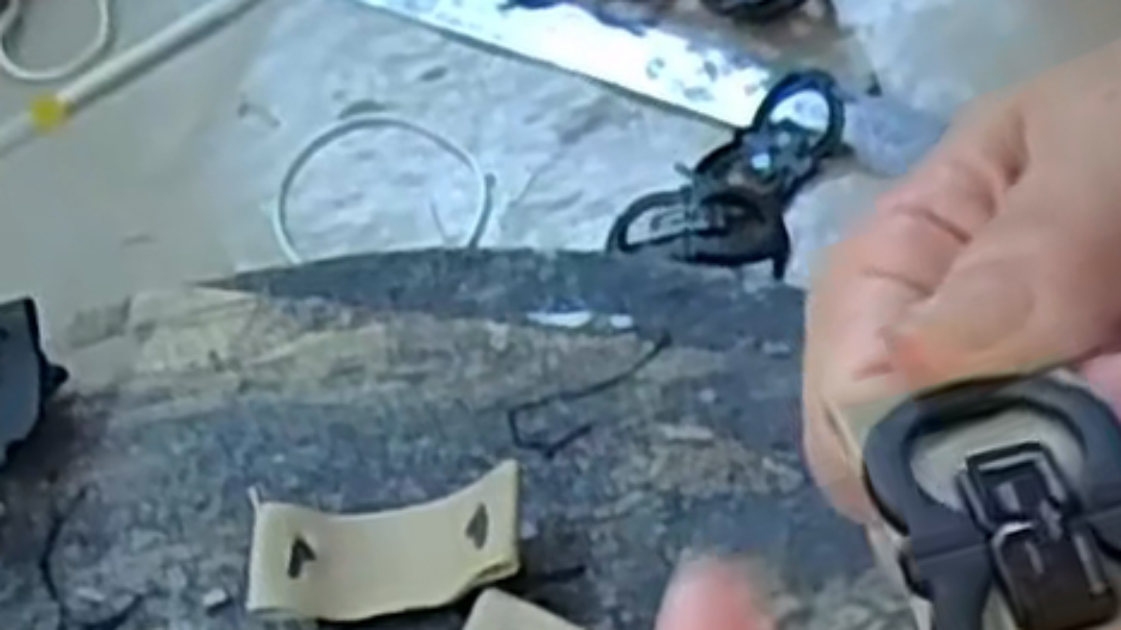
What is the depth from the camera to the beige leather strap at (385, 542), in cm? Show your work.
Edges: (248, 569), (519, 527)
Physical size parallel to the image plane ≈ 5.8 cm
Apparent size = √((519 − 248)² + (569 − 527)²) = 274 px
Focal length ≈ 1710 px
Depth = focal length × physical size ÷ apparent size = 1710 × 5.8 ÷ 274 = 36.2 cm
